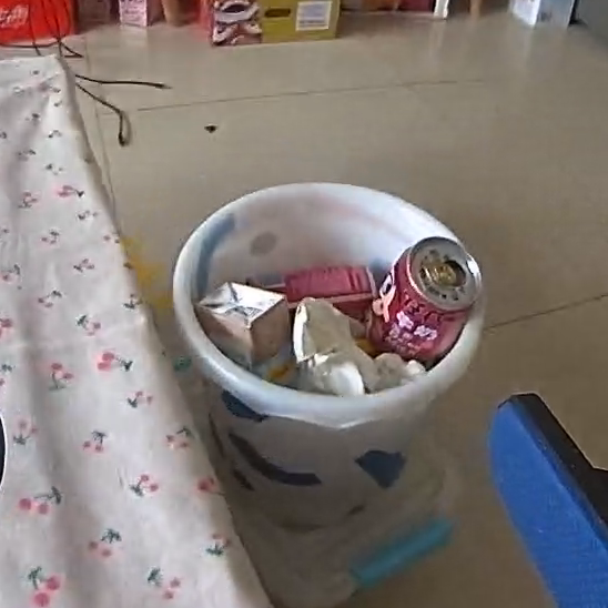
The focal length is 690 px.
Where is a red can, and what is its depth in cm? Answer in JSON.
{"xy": [425, 302], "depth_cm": 36.7}
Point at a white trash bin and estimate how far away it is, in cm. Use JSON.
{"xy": [302, 457], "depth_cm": 38.6}
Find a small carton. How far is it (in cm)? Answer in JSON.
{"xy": [246, 322], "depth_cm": 37.6}
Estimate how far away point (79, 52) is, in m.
1.30
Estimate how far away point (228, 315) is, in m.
0.39
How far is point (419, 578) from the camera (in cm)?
54.7
